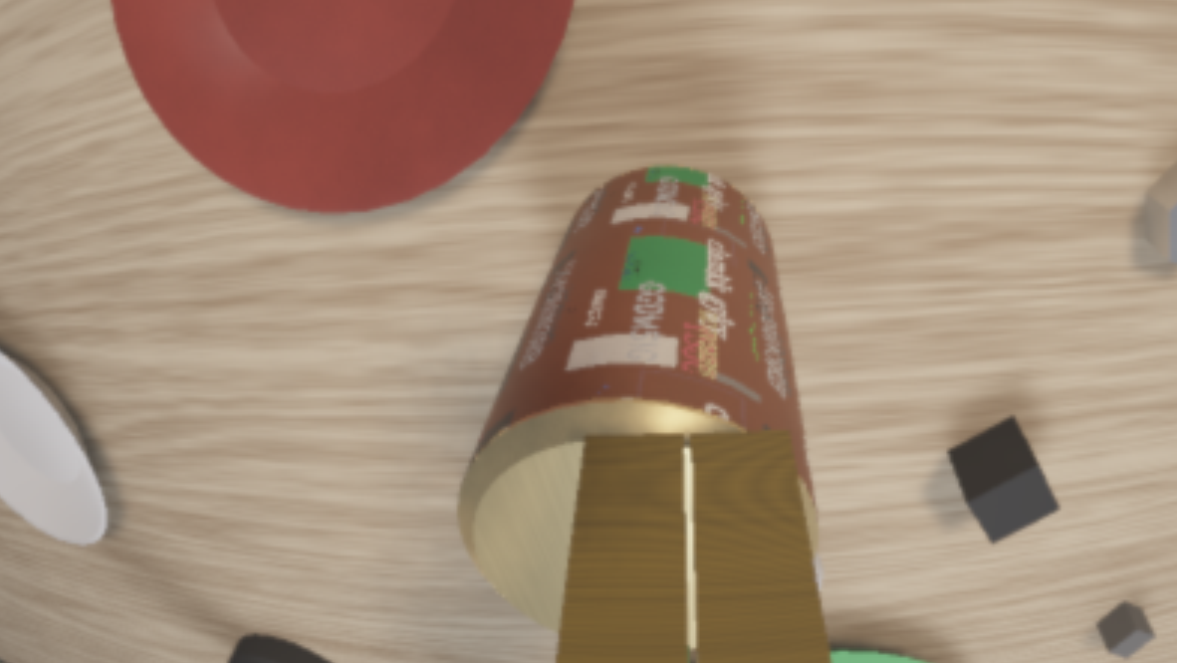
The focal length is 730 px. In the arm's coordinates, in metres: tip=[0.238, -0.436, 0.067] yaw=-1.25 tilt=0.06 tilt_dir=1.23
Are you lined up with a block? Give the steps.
Block: pixel (1002, 479)
Where the gripper would land: (700, 163)
Offset right in the picture ≈ 0.105 m
Offset up in the picture ≈ -0.105 m
Picture right, in the arm's axes = (cos(yaw), sin(yaw)) = (cos(-1.25), sin(-1.25)) = (0.315, -0.949)
Picture up, in the arm's axes = (-sin(yaw), cos(yaw)) = (0.949, 0.315)
Move = offset right × picture right + offset up × picture up = 0.105 × (0.315, -0.949) + (-0.105) × (0.949, 0.315) = (-0.067, -0.133) m
New position = tip + move = (0.238, -0.436) + (-0.067, -0.133) = (0.171, -0.569) m
Distance to move = √((-0.067)² + (-0.133)²) = 0.149 m
Lined up (within 0.02 m)? 0.149 ≥ 0.02, so no
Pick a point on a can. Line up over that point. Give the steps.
Can: pixel (631, 362)
Where the gripper would land: (700, 163)
Offset right in the picture ≈ -0.010 m
Offset up in the picture ≈ 0.000 m
Picture right, in the arm's axes = (cos(yaw), sin(yaw)) = (cos(-1.25), sin(-1.25)) = (0.315, -0.949)
Picture up, in the arm's axes = (-sin(yaw), cos(yaw)) = (0.949, 0.315)
Move = offset right × picture right + offset up × picture up = -0.010 × (0.315, -0.949) + 0.000 × (0.949, 0.315) = (-0.003, 0.009) m
New position = tip + move = (0.238, -0.436) + (-0.003, 0.009) = (0.235, -0.427) m
Distance to move = √((-0.003)² + 0.009²) = 0.009 m
Lined up already (within 0.02 m)? 0.009 < 0.02, so yes
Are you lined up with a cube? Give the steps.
Cube: pixel (1124, 628)
Where the gripper would land: (700, 163)
Offset right in the picture ≈ 0.217 m
Offset up in the picture ≈ -0.234 m
Picture right, in the arm's axes = (cos(yaw), sin(yaw)) = (cos(-1.25), sin(-1.25)) = (0.315, -0.949)
Picture up, in the arm's axes = (-sin(yaw), cos(yaw)) = (0.949, 0.315)
Move = offset right × picture right + offset up × picture up = 0.217 × (0.315, -0.949) + (-0.234) × (0.949, 0.315) = (-0.154, -0.280) m
New position = tip + move = (0.238, -0.436) + (-0.154, -0.280) = (0.084, -0.716) m
Distance to move = √((-0.154)² + (-0.280)²) = 0.320 m
Lined up (within 0.02 m)? 0.320 ≥ 0.02, so no
